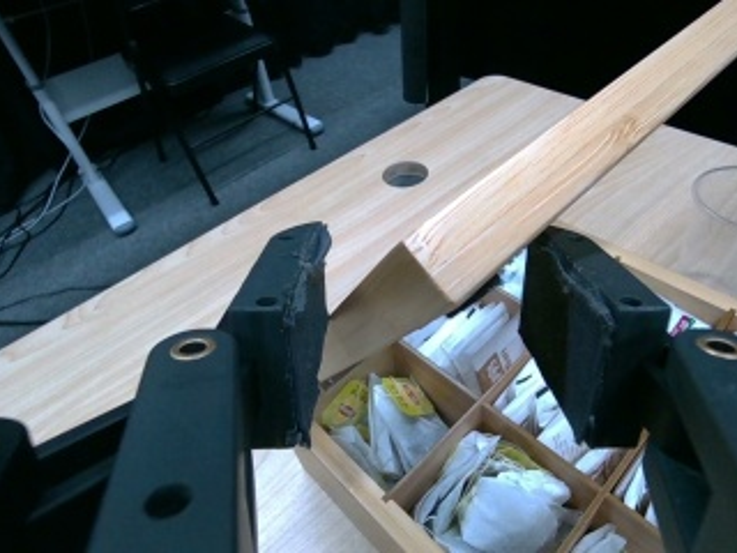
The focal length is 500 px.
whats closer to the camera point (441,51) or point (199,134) point (441,51)
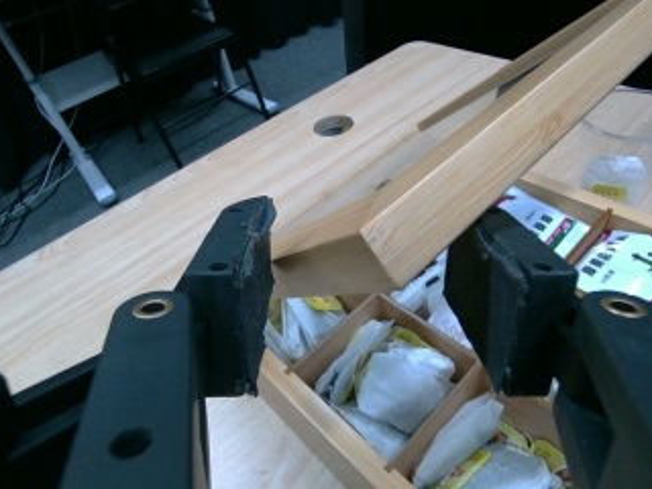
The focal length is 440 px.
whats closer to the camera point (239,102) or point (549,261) point (549,261)
